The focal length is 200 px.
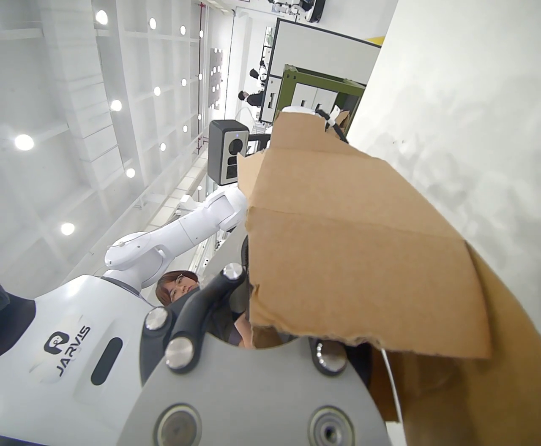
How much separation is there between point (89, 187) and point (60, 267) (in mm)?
1704

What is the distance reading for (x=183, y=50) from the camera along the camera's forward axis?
223.79 inches

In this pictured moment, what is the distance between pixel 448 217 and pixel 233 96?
745.6 cm

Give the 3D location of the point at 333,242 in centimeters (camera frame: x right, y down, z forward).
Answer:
(2.3, 0.9, 6.6)

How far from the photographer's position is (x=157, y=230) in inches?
20.84

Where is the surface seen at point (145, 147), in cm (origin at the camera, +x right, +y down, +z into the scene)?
(-306.6, -182.7, 523.9)

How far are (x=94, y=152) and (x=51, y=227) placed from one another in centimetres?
168.7

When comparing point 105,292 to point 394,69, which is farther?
point 105,292

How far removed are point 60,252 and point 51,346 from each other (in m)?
4.997

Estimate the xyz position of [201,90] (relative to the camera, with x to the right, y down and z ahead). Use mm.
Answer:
(-2041, -4278, 6700)

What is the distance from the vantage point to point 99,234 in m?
4.433

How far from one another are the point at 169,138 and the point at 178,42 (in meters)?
2.710

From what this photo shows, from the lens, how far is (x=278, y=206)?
0.075 m

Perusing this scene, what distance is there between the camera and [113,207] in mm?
4668

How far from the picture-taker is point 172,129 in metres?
6.092

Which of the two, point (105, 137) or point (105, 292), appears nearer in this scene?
point (105, 292)

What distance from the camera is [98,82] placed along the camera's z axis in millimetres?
3883

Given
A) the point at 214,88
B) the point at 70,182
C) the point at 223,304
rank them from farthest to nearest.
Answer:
the point at 214,88, the point at 70,182, the point at 223,304

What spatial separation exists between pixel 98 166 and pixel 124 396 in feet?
17.346

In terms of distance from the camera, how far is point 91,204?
13.921ft

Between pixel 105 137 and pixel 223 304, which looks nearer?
pixel 223 304

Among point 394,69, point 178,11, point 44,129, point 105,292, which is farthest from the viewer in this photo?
point 178,11

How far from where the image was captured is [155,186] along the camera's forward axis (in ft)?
19.385
